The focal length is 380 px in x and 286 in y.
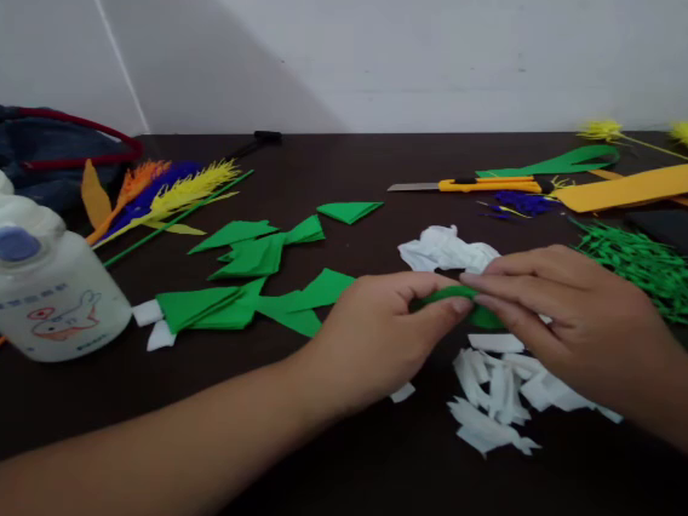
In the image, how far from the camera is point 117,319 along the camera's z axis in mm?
326

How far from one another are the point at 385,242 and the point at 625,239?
24.8cm

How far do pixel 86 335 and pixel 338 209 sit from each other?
11.26 inches

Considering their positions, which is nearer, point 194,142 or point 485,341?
point 485,341

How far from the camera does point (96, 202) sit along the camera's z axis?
0.48 m

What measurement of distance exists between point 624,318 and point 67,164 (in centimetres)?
61.1

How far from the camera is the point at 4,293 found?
0.817ft

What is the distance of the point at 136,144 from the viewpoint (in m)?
0.58

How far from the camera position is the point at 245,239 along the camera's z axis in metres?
0.44

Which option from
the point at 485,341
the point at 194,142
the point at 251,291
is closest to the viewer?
the point at 485,341

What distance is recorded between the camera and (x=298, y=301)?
352mm

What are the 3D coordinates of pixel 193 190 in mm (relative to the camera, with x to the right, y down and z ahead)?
(-211, -125, 521)

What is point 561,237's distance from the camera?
40.8cm

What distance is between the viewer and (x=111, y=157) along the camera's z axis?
0.53m

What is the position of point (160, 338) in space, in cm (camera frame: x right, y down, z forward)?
(-14.2, 8.0, 32.9)

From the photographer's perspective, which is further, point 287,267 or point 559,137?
point 559,137

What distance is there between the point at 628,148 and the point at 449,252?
500mm

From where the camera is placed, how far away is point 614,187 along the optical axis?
1.572 feet

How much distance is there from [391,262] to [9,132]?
0.54 meters

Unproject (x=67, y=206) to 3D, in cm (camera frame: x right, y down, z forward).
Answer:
(-34.3, -8.5, 47.3)

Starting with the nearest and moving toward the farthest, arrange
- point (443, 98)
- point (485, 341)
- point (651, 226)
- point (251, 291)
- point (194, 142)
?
point (485, 341), point (251, 291), point (651, 226), point (443, 98), point (194, 142)

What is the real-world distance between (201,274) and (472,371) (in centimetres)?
26.2

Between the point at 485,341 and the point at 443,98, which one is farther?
the point at 443,98
